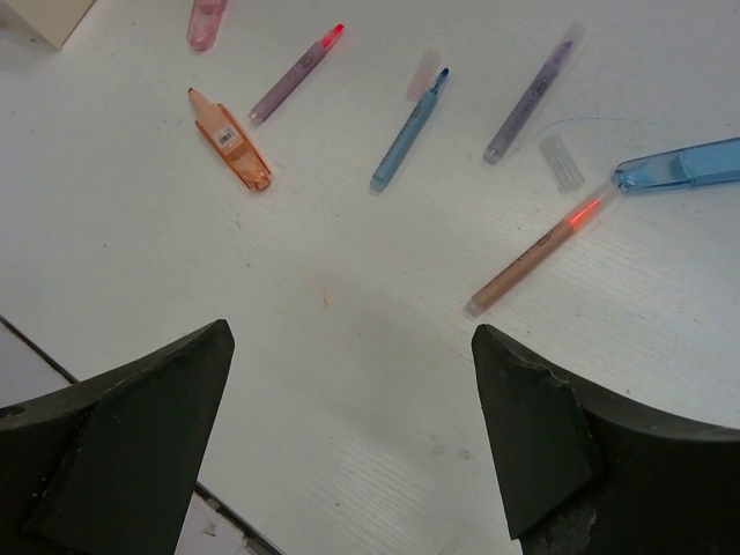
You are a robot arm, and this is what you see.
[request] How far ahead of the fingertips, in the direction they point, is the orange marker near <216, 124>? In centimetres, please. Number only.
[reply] 23.0
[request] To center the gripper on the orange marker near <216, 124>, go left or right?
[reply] left
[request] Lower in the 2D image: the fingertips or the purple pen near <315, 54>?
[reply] The fingertips
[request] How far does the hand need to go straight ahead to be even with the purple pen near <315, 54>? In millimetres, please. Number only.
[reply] 279
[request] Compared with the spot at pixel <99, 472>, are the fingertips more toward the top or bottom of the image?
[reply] Top
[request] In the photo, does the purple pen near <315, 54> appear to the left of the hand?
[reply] Yes
